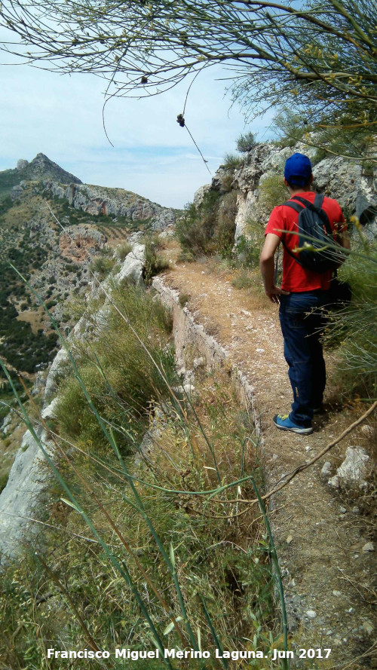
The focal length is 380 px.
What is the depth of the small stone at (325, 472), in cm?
241.7
